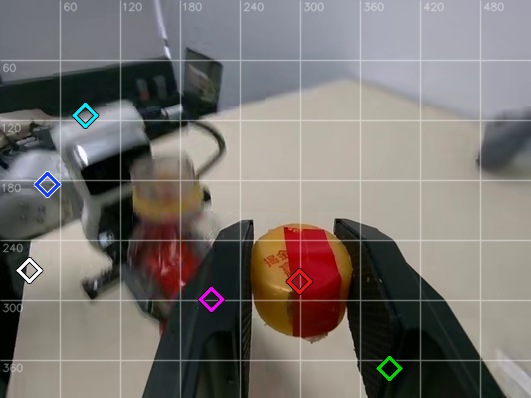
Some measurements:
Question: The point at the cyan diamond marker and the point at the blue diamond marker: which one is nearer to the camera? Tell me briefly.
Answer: Going with the point at the cyan diamond marker.

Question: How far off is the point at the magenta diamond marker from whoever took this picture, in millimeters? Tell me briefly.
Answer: That's 64 mm.

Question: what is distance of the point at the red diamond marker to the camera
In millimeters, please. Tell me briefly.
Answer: 75 mm from the camera.

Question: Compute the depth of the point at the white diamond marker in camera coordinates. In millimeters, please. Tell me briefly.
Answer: 389 mm.

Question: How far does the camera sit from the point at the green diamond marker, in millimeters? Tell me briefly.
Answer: The point at the green diamond marker sits about 64 mm away.

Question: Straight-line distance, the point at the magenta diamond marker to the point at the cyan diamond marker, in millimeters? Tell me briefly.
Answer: Somewhere around 168 mm.

